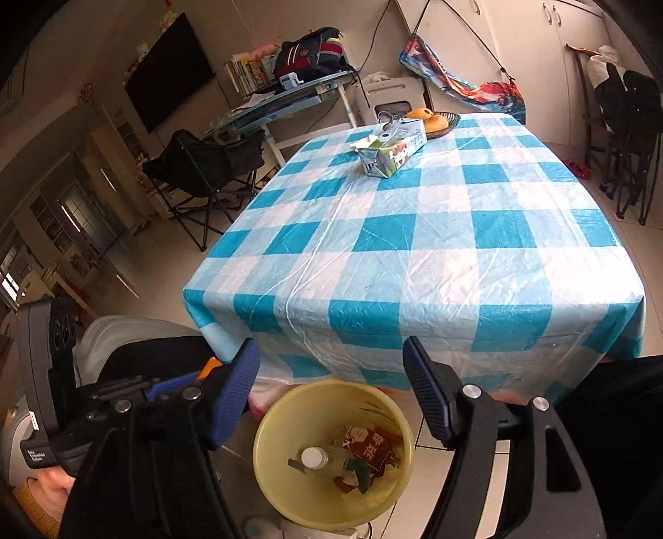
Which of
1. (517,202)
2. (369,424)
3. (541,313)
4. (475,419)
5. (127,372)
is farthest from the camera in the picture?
(369,424)

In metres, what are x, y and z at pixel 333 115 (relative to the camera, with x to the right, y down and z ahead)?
(0.010, -1.021, 1.362)

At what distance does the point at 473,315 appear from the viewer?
5.82 inches

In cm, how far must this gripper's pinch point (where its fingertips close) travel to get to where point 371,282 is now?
7.8

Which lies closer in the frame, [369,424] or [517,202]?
[517,202]

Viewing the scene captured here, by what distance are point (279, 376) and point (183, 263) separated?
144.5 centimetres

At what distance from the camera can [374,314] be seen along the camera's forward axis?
0.586ft

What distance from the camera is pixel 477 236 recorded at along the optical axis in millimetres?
187

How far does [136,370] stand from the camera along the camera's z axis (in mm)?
249

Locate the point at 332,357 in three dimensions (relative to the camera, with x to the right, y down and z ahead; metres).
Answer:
(0.001, 0.082, 0.254)

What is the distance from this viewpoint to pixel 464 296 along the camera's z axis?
155 mm

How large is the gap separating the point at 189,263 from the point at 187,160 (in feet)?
2.29

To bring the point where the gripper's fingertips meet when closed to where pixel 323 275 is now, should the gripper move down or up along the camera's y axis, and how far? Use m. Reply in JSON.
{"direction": "up", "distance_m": 0.039}

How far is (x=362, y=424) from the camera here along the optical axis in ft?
1.50

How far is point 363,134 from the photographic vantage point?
1.563 feet

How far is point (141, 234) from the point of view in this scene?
287.0 centimetres

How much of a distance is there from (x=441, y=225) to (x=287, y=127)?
169.2cm

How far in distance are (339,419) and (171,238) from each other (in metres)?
2.17

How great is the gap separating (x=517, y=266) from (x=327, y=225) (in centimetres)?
19.7

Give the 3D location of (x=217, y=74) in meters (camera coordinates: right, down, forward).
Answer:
(-0.861, -1.537, 1.308)

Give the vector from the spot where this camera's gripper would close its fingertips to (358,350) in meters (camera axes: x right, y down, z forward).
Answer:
(0.023, 0.029, 0.094)

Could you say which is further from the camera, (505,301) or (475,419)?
(505,301)

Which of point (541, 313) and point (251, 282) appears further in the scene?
point (251, 282)

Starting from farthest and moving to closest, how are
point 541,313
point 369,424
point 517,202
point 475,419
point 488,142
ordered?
point 369,424
point 488,142
point 517,202
point 541,313
point 475,419

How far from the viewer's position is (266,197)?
0.40 metres

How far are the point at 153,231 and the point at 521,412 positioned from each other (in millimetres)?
3357

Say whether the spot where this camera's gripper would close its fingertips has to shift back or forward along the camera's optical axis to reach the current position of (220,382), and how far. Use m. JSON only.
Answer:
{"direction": "back", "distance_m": 0.050}
